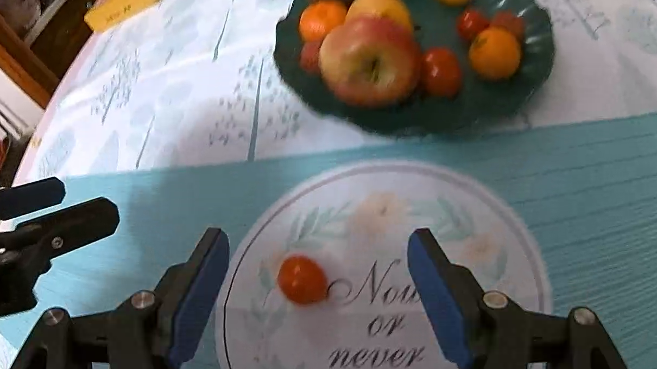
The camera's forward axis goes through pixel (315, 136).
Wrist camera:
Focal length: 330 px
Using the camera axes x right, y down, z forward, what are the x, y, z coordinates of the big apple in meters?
(0.031, -0.053, 0.191)

